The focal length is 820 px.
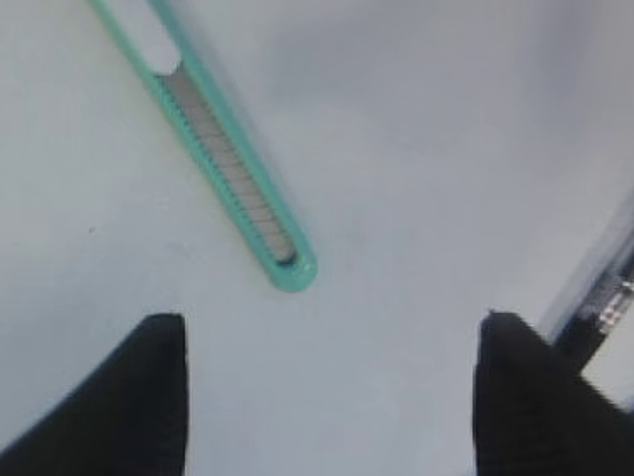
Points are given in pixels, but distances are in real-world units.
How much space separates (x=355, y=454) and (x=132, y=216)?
0.376 feet

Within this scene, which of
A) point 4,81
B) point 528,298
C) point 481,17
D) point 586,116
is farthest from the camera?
point 528,298

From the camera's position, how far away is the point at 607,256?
281mm

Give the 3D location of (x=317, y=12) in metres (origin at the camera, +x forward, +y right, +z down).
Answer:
(0.216, 0.000, -0.060)

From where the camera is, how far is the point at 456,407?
287 millimetres

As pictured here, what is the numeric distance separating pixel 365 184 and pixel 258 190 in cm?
3.4

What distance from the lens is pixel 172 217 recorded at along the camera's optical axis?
0.227 meters

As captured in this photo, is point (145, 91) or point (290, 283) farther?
point (290, 283)

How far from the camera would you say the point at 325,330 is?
258mm

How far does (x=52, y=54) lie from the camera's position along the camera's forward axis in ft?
0.657

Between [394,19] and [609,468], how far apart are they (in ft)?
0.540

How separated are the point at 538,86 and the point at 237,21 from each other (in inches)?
3.75

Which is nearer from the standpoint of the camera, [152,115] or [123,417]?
[123,417]

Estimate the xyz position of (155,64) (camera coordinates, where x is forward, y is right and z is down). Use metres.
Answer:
(0.199, -0.039, -0.042)

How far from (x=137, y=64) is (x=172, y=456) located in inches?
4.57

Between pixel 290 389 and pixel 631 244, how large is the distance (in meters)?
0.123

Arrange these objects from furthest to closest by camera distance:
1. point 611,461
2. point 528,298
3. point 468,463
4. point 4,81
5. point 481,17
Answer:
1. point 468,463
2. point 528,298
3. point 481,17
4. point 4,81
5. point 611,461

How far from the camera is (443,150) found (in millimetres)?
245

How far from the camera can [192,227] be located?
9.07 inches

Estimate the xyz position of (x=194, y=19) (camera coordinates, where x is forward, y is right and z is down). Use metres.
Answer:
(0.207, -0.031, -0.056)

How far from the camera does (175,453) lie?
114 millimetres

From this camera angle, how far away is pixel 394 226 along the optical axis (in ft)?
0.822
